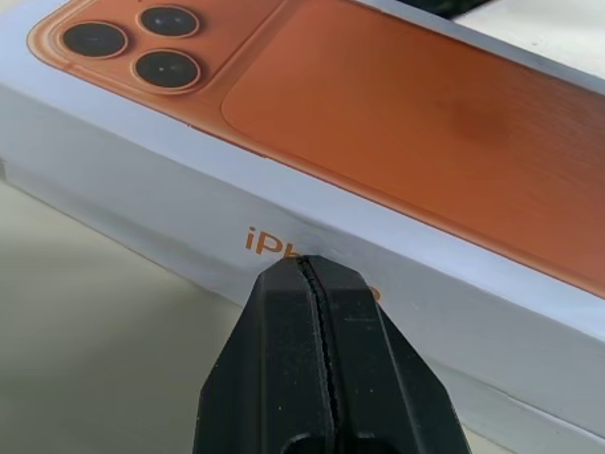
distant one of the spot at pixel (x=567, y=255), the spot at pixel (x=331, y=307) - The spot at pixel (x=567, y=255)
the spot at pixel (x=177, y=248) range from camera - 117 mm
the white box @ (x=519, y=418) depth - 108 mm
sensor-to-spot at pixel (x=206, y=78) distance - 110 mm
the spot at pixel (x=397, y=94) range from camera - 119 mm
